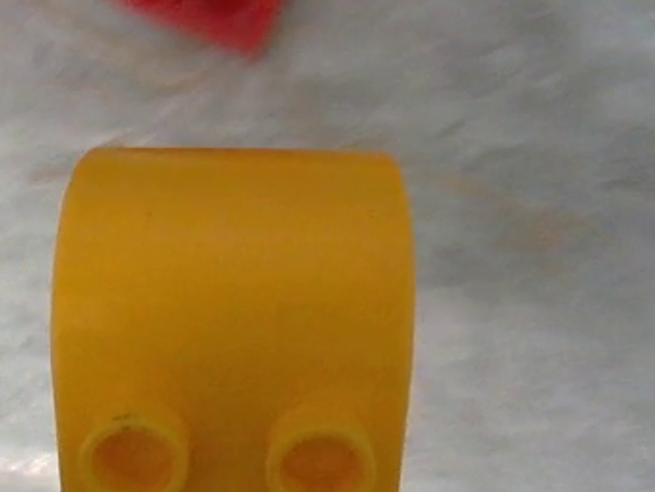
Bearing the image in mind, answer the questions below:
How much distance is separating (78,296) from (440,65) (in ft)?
0.405

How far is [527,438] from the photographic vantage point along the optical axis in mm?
180

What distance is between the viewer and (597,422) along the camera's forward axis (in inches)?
7.08

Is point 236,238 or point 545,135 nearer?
point 236,238

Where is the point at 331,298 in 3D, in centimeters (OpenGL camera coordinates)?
(0.0, -0.5, -6.7)

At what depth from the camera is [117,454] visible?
66 millimetres

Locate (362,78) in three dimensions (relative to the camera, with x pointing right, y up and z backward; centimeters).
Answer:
(0.7, 3.6, -17.1)

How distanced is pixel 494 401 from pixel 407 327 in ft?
0.388

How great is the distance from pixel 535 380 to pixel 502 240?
0.108ft

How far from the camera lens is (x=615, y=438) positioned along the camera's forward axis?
0.180 metres

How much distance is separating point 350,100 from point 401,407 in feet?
0.371

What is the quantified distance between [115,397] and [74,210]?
0.018 m

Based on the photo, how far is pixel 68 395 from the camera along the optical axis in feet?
0.215

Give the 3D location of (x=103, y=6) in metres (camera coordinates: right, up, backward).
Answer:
(-0.050, 0.053, -0.168)

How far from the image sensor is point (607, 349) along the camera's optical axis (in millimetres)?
178

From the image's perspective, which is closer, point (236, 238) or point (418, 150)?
point (236, 238)

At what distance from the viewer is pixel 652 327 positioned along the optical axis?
17.8 centimetres

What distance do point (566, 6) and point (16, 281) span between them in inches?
5.35

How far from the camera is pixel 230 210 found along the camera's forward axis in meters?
0.070

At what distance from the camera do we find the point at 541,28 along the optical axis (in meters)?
0.172

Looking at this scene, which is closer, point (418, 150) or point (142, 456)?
point (142, 456)
